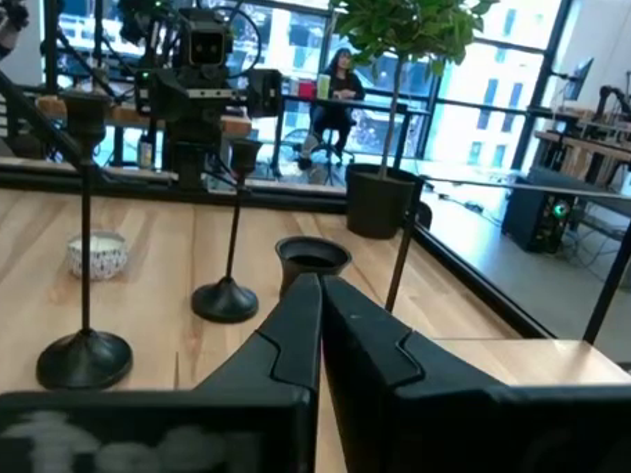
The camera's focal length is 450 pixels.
Which direction on screen, down or up, brings the small white patterned candle cup @ (110, 256) to the candle stick holder @ (85, 363)?

down

What horizontal direction in the frame should the small white patterned candle cup @ (110, 256) be shifted so that it lines up with the gripper?

right

Which horizontal direction in the frame should the gripper slide to get away from the candle stick holder @ (85, 363)?

right

Does pushing the gripper 0.2 m ahead make its fingertips overshoot the small white patterned candle cup @ (110, 256)? Yes or no?

no

